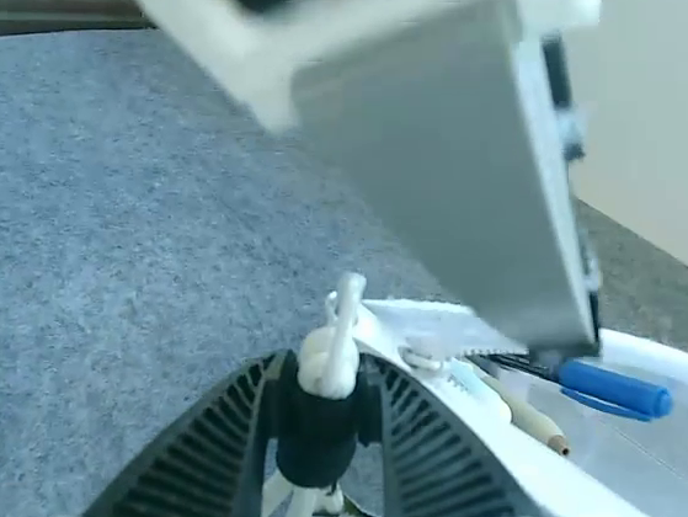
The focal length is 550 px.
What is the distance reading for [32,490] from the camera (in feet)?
0.673

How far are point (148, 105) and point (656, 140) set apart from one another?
394 mm

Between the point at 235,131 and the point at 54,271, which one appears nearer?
the point at 54,271

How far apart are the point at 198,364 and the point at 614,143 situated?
36.8cm

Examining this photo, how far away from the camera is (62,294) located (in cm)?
27.4

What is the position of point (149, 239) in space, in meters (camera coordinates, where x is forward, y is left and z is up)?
(0.315, 0.109, 0.011)

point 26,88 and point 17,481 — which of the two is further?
point 26,88

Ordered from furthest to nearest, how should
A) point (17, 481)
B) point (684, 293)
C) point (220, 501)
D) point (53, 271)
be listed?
point (684, 293)
point (53, 271)
point (17, 481)
point (220, 501)

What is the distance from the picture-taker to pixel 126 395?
0.242 meters

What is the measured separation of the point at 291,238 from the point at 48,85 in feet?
0.802

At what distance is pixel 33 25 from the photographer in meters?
0.563

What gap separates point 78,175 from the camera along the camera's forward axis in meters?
0.348

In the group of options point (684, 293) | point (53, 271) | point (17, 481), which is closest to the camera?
point (17, 481)

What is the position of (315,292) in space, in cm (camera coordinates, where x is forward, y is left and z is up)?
(30.7, 1.6, -1.9)

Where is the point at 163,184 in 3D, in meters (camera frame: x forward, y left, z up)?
(0.359, 0.116, 0.048)

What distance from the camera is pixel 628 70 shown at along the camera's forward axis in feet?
1.388

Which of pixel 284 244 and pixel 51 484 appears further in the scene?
pixel 284 244

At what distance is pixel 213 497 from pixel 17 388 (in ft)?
0.621

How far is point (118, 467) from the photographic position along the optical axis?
0.218 m

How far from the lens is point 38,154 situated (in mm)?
357

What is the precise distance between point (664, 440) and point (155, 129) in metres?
0.378

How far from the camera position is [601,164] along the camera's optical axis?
17.88 inches

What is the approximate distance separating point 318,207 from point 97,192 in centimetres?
13.5
